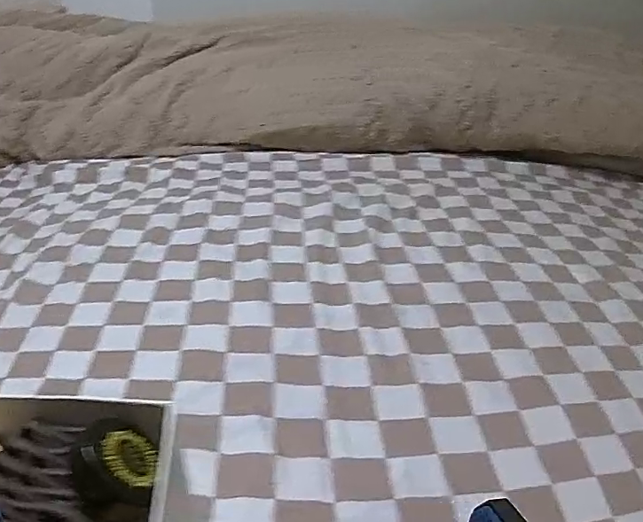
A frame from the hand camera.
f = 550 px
Work out whether point (x=80, y=133) or point (x=631, y=324) is the more distant one.

point (x=80, y=133)

What is the distance between the camera and point (x=463, y=183)? Round it. Don't use digits.

thirty-three inches

Find the depth of point (x=256, y=462). Round it. Don't use digits.

fourteen inches

Distance, point (x=165, y=349) to point (x=631, y=324)? Round it. Don't use digits.

nineteen inches

Can you measure point (x=463, y=183) to point (x=322, y=440)? Round it. Don't use digits.

twenty-two inches

Distance of point (x=165, y=349) from the lens? Round it. Don't use digits.

eighteen inches

